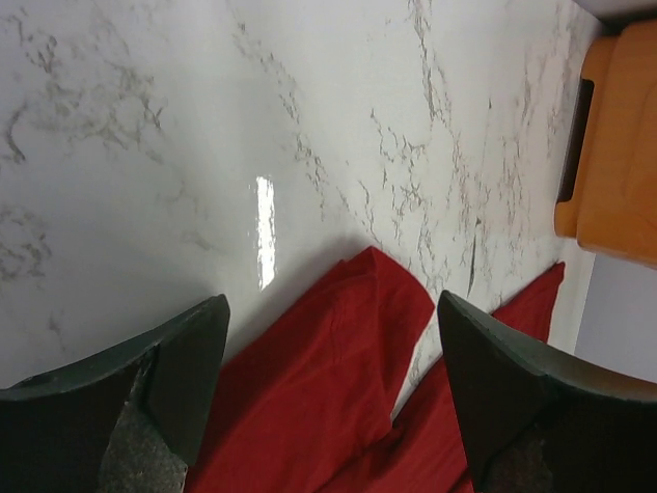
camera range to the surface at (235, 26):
0.134 metres
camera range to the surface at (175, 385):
0.100 metres
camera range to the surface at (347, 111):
0.180 metres
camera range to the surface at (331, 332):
0.184 metres
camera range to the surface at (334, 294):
0.181 metres
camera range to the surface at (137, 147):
0.120 metres
